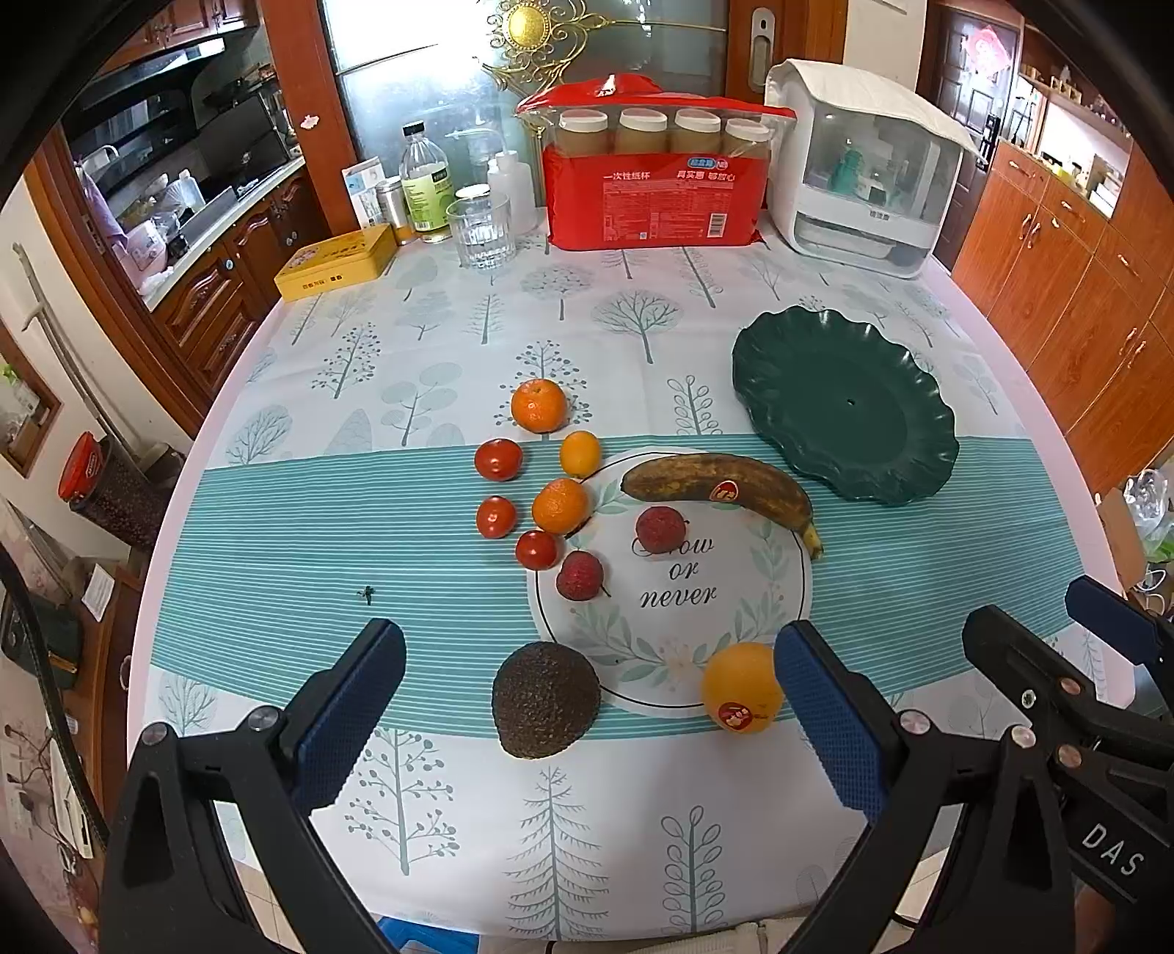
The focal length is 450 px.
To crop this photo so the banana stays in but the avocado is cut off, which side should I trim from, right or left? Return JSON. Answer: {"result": "left"}
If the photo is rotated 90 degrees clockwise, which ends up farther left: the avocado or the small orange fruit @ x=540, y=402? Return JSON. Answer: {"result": "the avocado"}
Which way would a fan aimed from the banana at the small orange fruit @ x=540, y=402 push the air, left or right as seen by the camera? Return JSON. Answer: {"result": "left"}
